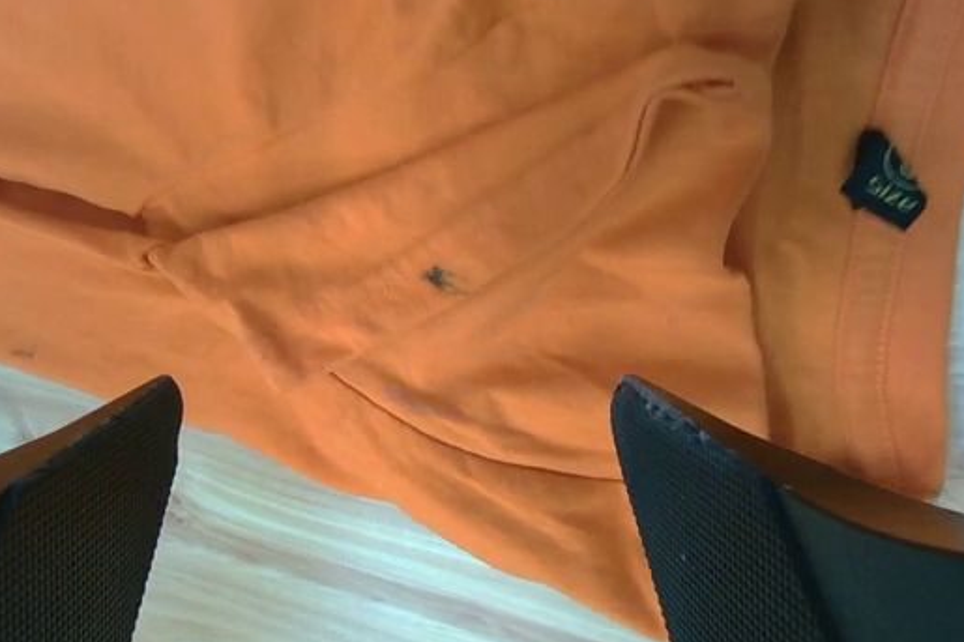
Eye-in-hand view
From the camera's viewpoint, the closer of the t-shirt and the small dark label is the small dark label.
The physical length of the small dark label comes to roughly 0.02 m.
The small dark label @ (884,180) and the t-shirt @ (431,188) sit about 0.10 m from each other.
